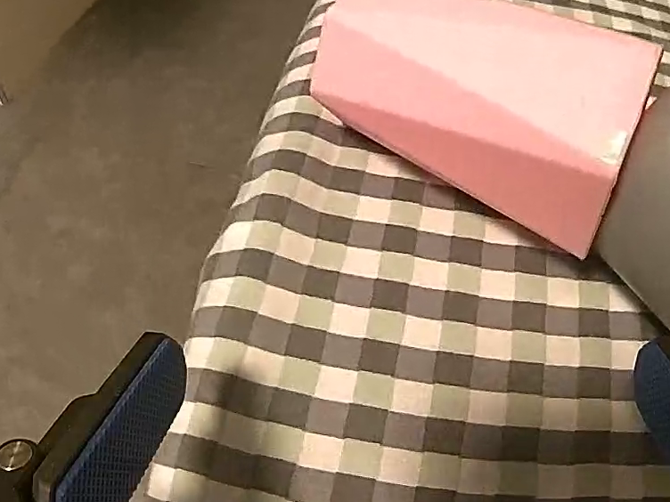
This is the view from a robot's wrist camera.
How far should the jaws open to grab the pink box at <483, 99>, in inches? A rough figure will do.
Answer:
2
Camera-to-pink box at <483, 99> range, in inches? A rough figure will do.
Answer:
5
Any idea how far the checked tablecloth at <429, 359> is from the pink box at <483, 99>, in inches? A rough figure will do.
Answer:
3
